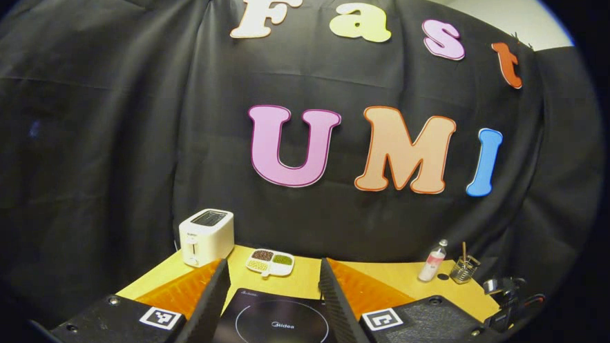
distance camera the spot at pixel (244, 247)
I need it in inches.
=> 29.9 in.
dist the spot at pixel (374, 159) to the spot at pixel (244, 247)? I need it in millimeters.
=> 577 mm.
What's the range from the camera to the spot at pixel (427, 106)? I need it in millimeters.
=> 621 mm.
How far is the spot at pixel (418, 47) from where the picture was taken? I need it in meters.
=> 0.590 m.
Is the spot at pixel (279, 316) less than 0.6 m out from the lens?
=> Yes.
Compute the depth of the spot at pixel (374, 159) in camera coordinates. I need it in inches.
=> 26.2 in.
